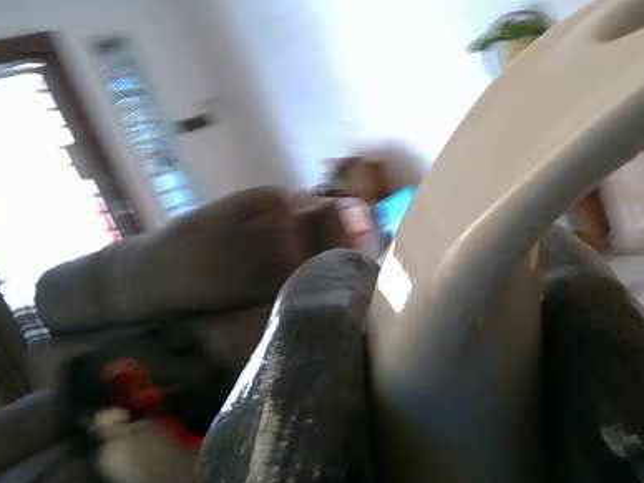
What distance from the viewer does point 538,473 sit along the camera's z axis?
66 mm

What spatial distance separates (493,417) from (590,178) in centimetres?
2.4

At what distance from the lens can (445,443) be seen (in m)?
0.064

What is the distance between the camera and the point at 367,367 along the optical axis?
0.218ft

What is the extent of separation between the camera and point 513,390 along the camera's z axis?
2.46 inches

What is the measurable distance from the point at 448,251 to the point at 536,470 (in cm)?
2.6

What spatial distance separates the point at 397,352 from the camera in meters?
0.063

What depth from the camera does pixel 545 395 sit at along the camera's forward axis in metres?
0.064

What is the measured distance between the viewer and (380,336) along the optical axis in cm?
6.6

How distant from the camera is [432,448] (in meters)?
0.065

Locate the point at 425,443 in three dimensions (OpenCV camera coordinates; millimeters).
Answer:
(10, 20, 65)

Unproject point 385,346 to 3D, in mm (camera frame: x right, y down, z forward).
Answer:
(6, 10, 65)
